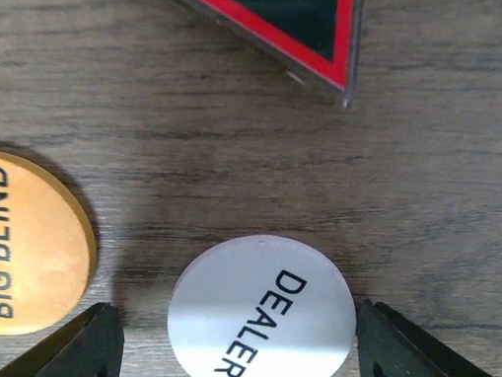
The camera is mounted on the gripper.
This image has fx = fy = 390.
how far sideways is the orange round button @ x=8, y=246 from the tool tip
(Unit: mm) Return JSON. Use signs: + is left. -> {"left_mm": 55}
